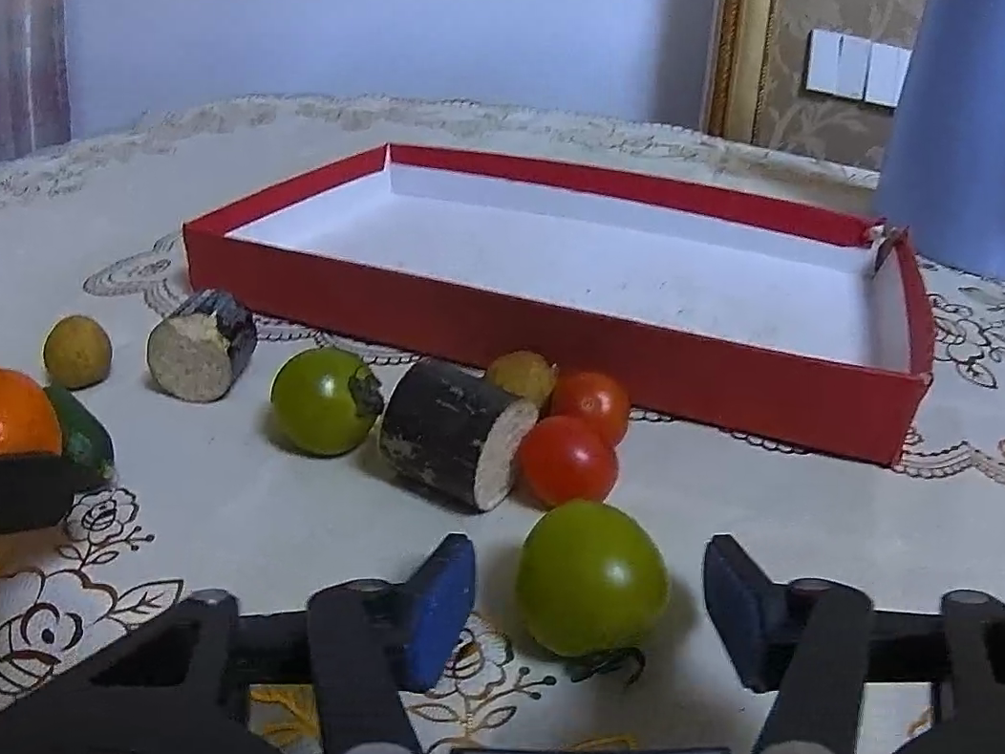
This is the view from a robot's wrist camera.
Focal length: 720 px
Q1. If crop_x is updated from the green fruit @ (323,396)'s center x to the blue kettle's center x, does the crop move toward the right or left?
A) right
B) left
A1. A

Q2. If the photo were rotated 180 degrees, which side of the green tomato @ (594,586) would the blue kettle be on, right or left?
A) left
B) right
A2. A

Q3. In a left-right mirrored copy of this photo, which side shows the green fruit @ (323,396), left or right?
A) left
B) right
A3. B

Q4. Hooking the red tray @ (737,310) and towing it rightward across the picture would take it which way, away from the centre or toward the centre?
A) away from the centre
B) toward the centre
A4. A

